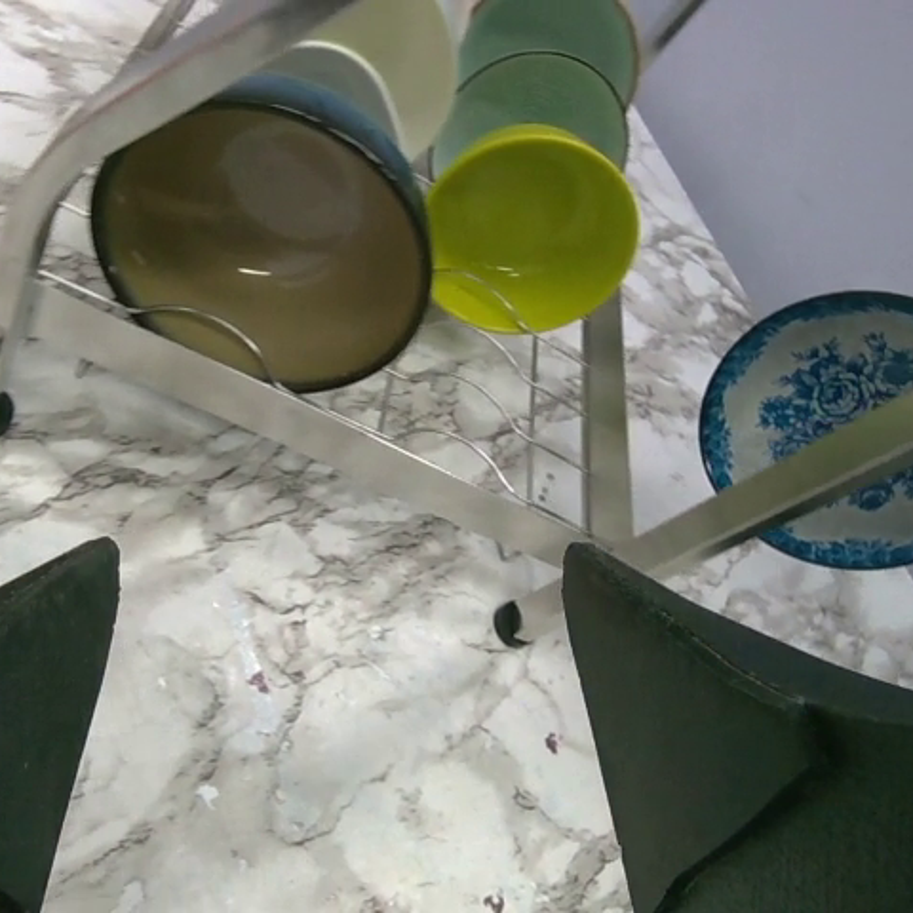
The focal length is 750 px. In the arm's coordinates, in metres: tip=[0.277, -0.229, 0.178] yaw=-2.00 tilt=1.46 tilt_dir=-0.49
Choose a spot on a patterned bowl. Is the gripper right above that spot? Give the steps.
Patterned bowl: at (834, 356)
Spot straight below the gripper: (129, 731)
Offset right in the picture: about 0.237 m
Offset up in the picture: about 0.152 m
Picture right, in the arm's axes = (cos(yaw), sin(yaw)) = (cos(-2.00), sin(-2.00)) = (-0.416, -0.909)
Picture up, in the arm's axes = (-sin(yaw), cos(yaw)) = (0.909, -0.416)
Move = offset right * picture right + offset up * picture up = 0.237 * (-0.416, -0.909) + 0.152 * (0.909, -0.416) = (0.040, -0.279) m
Target = tip + move = (0.277, -0.229) + (0.040, -0.279) = (0.317, -0.508) m
Length of the move = sqrt(0.040^2 + (-0.279)^2) = 0.282 m
Lined up (within 0.02 m)? 0.282 >= 0.02, so no
